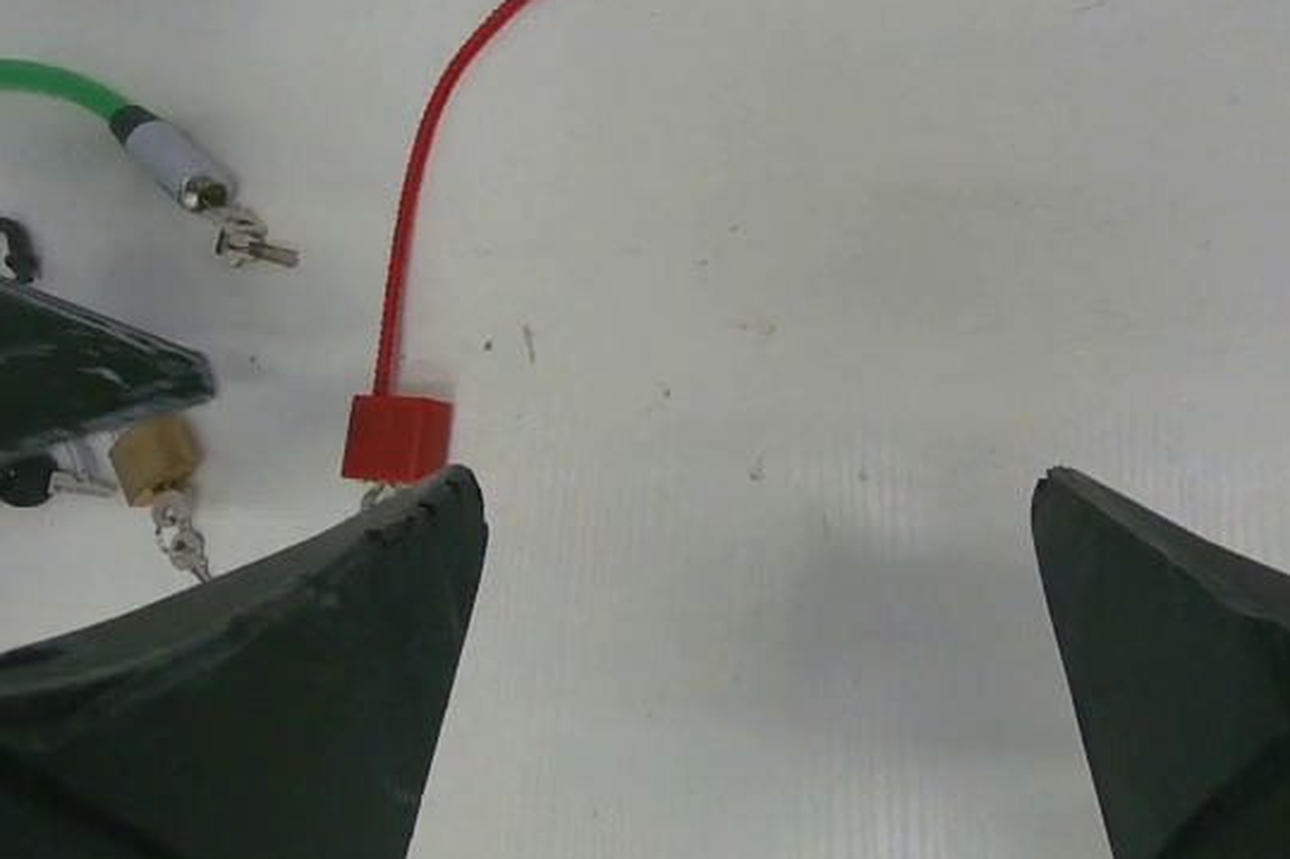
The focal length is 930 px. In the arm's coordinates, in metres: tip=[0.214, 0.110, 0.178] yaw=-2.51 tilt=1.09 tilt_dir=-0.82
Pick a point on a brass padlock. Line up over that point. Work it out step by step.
Brass padlock: at (156, 455)
Spot straight below the gripper: (874, 525)
Error right in the picture: about -0.271 m
Error up in the picture: about 0.027 m
Picture right, in the arm's axes = (cos(yaw), sin(yaw)) = (cos(-2.51), sin(-2.51)) = (-0.807, -0.590)
Picture up, in the arm's axes = (-sin(yaw), cos(yaw)) = (0.590, -0.807)
Move = error right * picture right + error up * picture up = -0.271 * (-0.807, -0.590) + 0.027 * (0.590, -0.807) = (0.235, 0.138) m
New position = tip + move = (0.214, 0.110) + (0.235, 0.138) = (0.449, 0.248) m
Length of the move = sqrt(0.235^2 + 0.138^2) = 0.273 m
Lined up to begin with (within 0.02 m)? 0.273 >= 0.02, so no
